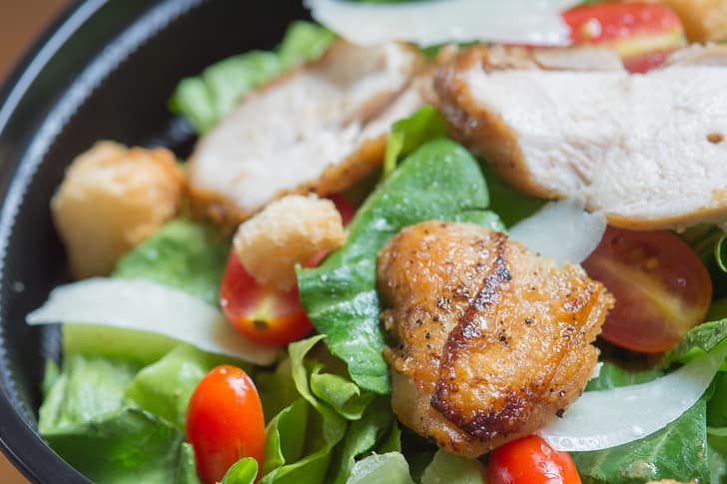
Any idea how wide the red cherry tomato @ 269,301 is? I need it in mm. Roughly 22 mm
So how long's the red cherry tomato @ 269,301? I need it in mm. Roughly 35 mm
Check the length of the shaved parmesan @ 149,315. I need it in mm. Roughly 51 mm
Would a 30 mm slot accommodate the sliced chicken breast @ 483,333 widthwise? Nope
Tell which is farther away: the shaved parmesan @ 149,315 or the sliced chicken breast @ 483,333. The shaved parmesan
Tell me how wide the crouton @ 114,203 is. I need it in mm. Roughly 25 mm
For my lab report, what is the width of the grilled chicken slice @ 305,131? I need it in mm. Roughly 29 mm
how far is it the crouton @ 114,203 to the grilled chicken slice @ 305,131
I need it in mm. Roughly 47 mm
